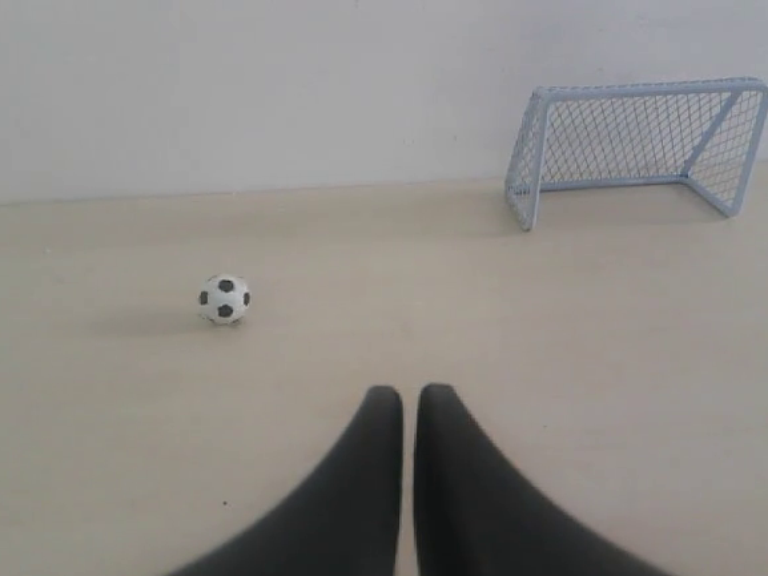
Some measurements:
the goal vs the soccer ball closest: the soccer ball
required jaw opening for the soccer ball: 0.035 metres
